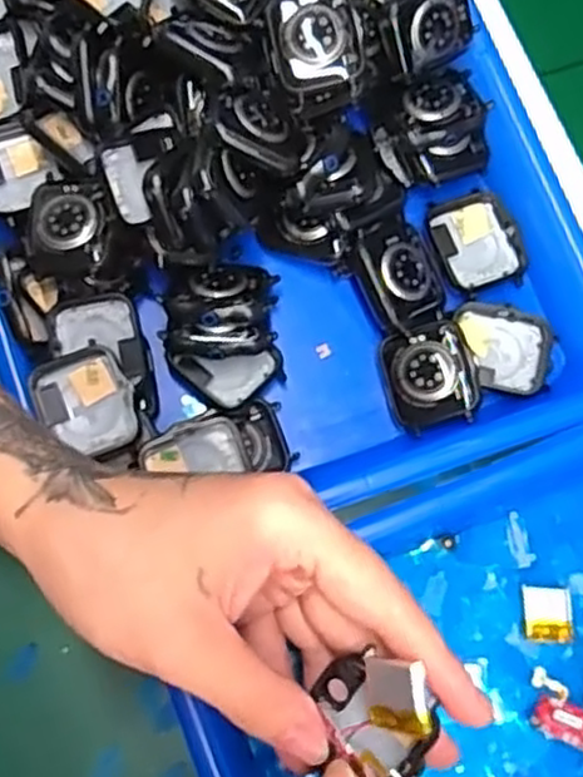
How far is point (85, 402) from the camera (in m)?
0.333
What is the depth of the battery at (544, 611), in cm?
33.9
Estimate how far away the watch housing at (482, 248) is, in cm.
37.4
